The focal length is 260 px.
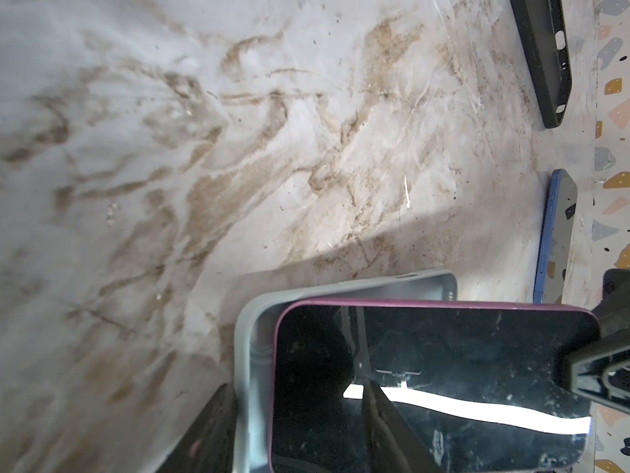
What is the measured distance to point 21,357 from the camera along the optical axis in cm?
6.5

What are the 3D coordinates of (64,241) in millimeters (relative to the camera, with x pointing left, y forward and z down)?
(70, 71, 1)

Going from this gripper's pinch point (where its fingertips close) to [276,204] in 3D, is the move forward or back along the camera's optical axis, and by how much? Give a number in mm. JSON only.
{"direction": "forward", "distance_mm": 19}

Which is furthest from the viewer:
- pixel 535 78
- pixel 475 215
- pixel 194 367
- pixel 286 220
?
pixel 535 78

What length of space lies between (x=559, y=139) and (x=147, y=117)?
16.95 inches

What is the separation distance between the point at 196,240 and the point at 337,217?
2.59 inches

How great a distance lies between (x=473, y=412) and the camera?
120mm

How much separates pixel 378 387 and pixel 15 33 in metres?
0.138

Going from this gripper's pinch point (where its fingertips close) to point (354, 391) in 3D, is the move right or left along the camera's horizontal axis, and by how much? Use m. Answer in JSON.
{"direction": "right", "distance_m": 0.021}

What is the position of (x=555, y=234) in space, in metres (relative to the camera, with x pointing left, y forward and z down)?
(-0.264, 0.308, -0.001)

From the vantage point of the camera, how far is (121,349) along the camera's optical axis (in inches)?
3.08

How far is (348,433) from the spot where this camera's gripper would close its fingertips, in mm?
28

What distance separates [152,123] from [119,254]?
4.0cm

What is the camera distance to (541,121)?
0.978 feet

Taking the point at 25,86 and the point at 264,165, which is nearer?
the point at 25,86

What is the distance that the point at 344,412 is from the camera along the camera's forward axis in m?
0.101

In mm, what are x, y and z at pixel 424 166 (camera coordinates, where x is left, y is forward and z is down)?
(-68, 173, -40)

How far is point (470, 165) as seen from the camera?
0.208 metres

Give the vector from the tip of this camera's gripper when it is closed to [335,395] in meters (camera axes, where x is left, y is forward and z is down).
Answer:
(-0.013, 0.008, 0.002)

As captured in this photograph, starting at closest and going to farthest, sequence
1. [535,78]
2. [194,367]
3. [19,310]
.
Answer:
1. [19,310]
2. [194,367]
3. [535,78]

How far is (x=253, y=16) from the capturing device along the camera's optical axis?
0.104 m

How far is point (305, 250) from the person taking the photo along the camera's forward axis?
0.119 meters

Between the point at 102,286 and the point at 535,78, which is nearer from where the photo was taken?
the point at 102,286

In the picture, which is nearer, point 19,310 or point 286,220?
point 19,310

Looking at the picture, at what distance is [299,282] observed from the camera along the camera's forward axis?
0.118 meters

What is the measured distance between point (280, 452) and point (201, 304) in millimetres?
58
